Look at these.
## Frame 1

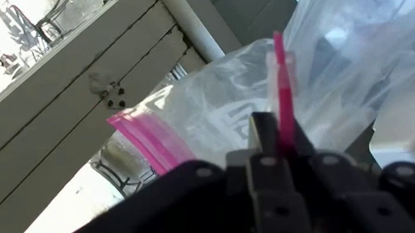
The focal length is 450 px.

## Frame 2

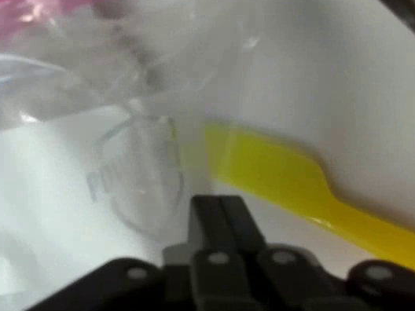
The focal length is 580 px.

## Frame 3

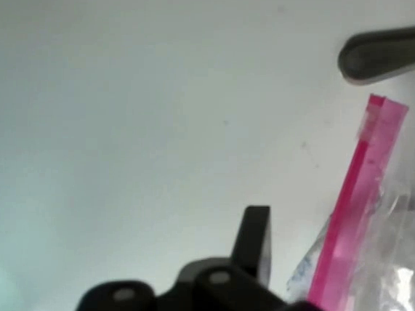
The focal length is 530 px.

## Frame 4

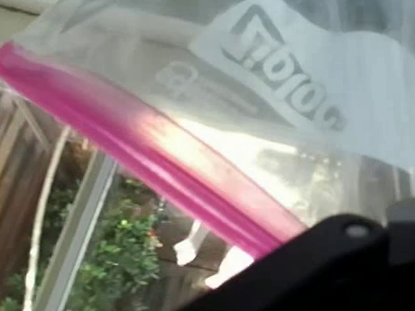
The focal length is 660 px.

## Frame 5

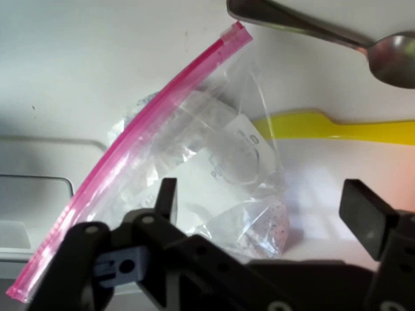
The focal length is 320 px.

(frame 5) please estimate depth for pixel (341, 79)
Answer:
About 25.3 centimeters from the camera.
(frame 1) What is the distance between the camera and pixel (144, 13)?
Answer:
Its depth is about 70.9 centimeters.
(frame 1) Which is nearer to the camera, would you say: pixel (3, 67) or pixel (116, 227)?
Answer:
Pretty sure it's pixel (116, 227).
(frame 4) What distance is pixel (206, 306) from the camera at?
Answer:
About 10.3 centimeters from the camera.
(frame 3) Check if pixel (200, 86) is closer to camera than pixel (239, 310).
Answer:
no
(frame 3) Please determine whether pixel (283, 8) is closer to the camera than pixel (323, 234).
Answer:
yes
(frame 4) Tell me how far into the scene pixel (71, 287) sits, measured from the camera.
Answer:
The camera is 64.2 centimeters from pixel (71, 287).
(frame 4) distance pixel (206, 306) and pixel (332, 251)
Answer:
approx 2.4 centimeters
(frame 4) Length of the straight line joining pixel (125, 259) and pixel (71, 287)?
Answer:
Straight line: 5.6 centimeters.
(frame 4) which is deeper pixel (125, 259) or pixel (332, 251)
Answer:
The more distant is pixel (125, 259).
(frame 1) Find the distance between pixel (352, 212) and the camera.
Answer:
10.0 centimeters from the camera.
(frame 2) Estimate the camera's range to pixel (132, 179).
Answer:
21.5 centimeters or so.
